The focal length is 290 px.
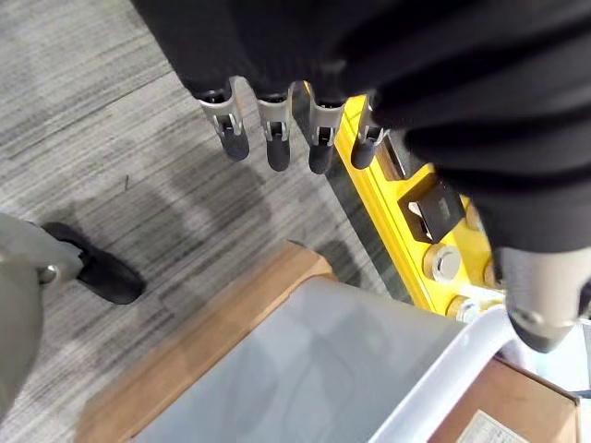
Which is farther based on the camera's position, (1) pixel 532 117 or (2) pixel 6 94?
(2) pixel 6 94

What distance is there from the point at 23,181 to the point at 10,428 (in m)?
0.440

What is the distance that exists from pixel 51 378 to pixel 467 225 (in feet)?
2.868

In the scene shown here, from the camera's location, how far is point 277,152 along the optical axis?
17.8cm

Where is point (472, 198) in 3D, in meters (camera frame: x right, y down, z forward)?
(0.039, -0.009, 0.067)

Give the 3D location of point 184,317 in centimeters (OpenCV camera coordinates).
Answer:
(-23.9, 16.0, 58.9)

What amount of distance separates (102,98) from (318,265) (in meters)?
0.527

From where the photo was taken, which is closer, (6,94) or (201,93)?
(201,93)

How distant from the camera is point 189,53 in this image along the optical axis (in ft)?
0.237

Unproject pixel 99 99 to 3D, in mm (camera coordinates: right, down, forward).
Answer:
(-389, -269, 554)

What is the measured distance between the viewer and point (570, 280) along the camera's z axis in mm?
67

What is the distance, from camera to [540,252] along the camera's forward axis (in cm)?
6.5

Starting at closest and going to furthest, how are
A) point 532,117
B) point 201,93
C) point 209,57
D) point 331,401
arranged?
point 532,117 → point 209,57 → point 201,93 → point 331,401

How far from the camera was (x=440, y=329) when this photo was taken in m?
0.308

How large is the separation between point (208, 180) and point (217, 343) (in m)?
0.342

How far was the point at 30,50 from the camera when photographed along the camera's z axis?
508mm

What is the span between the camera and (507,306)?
0.302 ft

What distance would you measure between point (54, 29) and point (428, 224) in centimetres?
78.9

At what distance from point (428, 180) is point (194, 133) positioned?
500 mm

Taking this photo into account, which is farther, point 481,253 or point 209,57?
point 481,253

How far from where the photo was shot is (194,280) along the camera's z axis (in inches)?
24.83

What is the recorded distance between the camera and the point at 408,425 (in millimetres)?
247

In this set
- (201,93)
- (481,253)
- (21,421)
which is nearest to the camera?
(201,93)
